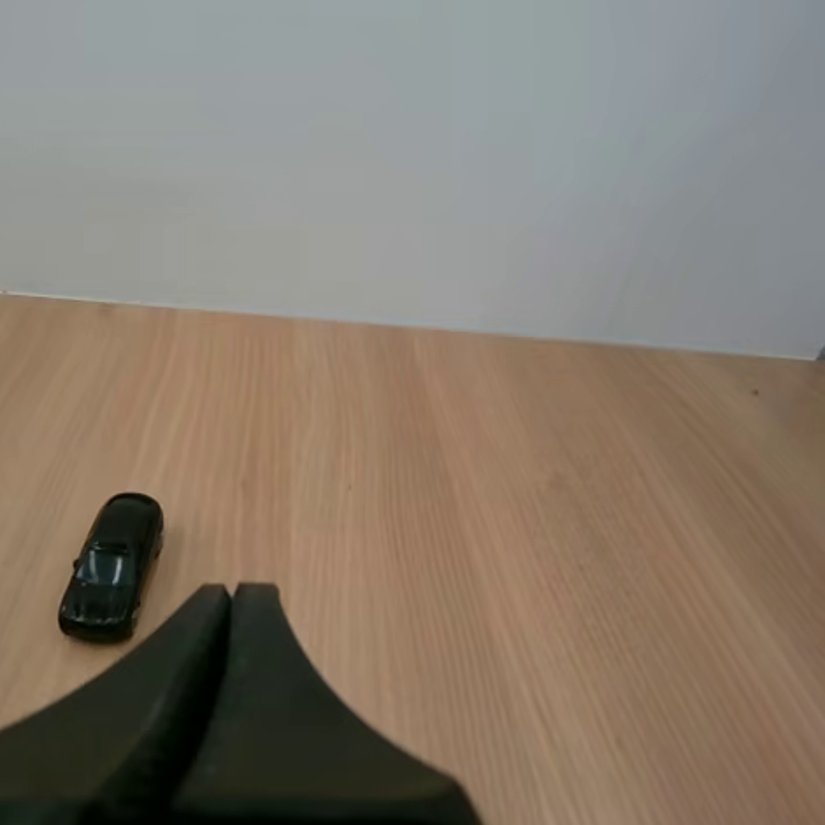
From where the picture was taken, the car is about 26 centimetres away.
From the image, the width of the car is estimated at 3 centimetres.
